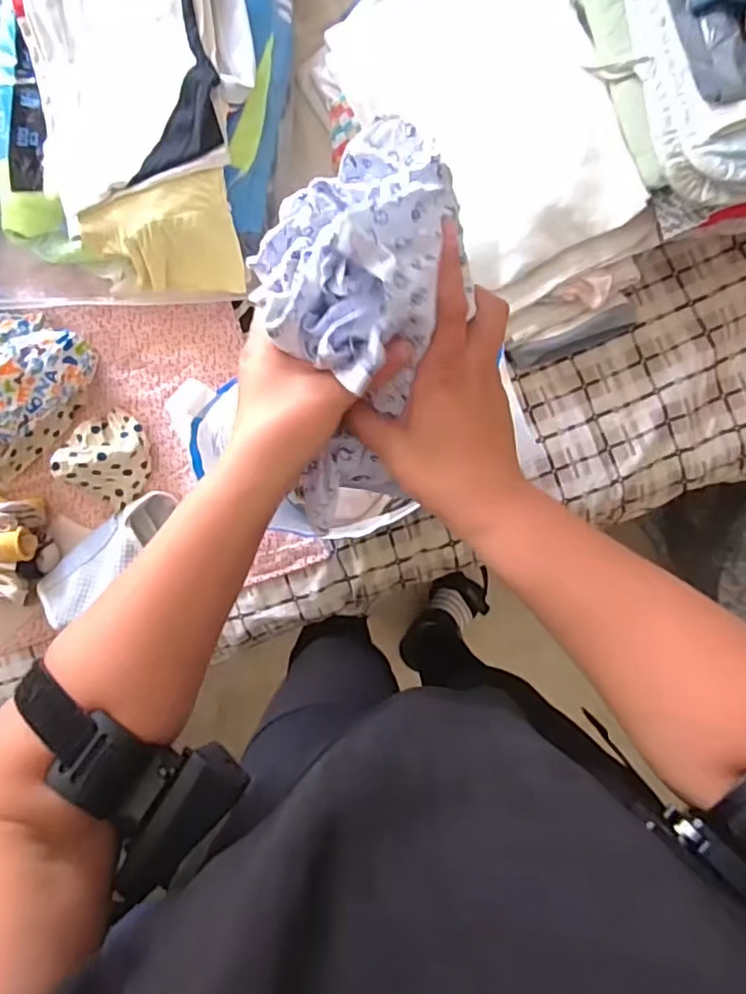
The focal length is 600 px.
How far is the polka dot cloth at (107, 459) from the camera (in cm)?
75.2
